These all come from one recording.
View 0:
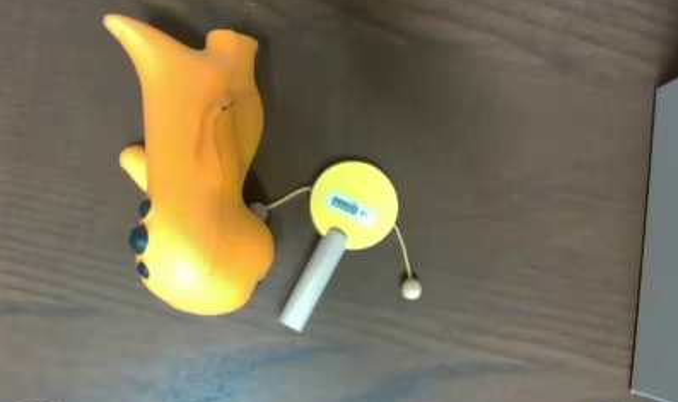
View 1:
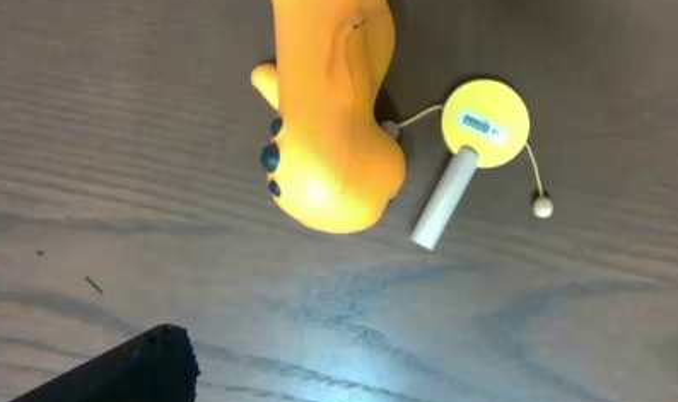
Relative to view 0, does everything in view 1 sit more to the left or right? right
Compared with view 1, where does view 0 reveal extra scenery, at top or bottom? top
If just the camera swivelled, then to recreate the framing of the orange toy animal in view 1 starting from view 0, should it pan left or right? left
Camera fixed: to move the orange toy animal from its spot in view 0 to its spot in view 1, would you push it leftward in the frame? no
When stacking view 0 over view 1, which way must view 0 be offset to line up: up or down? up
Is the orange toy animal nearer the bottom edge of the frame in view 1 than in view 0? no
